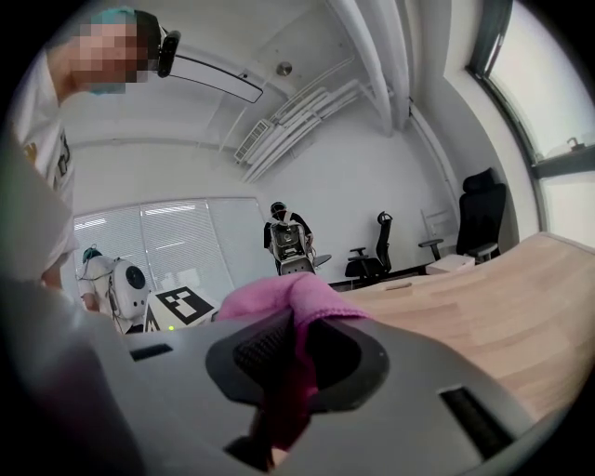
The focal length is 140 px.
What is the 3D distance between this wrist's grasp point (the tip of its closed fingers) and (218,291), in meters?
2.42

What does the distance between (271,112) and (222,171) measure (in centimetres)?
153.9

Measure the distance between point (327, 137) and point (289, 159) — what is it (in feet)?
3.02

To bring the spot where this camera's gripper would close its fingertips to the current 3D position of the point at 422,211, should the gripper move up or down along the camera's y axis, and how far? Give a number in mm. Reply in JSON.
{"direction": "up", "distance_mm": 430}

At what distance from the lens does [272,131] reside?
2014 mm

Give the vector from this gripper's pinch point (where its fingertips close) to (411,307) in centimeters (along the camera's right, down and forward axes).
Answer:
(33.6, 15.0, 22.0)

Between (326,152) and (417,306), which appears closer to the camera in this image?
(417,306)

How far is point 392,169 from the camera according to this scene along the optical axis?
1698mm

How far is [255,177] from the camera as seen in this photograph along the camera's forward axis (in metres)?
2.87

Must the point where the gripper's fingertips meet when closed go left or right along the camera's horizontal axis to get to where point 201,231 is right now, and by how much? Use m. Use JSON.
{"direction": "left", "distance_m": 1.652}

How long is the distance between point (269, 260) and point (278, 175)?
6.222ft

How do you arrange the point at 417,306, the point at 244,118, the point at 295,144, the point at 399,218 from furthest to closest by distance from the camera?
1. the point at 295,144
2. the point at 244,118
3. the point at 399,218
4. the point at 417,306

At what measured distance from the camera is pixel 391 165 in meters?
1.69

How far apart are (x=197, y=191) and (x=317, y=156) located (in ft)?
7.55

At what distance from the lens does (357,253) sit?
222.4cm

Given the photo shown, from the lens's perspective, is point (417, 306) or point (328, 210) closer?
point (417, 306)

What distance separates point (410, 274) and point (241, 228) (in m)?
3.00

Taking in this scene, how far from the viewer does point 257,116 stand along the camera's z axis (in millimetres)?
2071

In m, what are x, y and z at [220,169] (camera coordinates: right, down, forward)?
(-1.694, -1.481, 2.592)

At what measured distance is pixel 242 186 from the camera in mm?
2879

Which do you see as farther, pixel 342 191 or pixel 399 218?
pixel 342 191

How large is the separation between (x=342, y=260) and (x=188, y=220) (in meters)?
2.72

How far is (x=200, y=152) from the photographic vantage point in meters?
2.30

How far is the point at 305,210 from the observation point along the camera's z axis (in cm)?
269.0

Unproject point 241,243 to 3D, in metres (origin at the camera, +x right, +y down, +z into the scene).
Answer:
(-1.105, 0.082, 2.523)

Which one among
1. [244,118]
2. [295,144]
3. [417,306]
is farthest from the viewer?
[295,144]

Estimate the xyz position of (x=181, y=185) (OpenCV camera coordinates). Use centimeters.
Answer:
(-209.9, -94.8, 196.8)
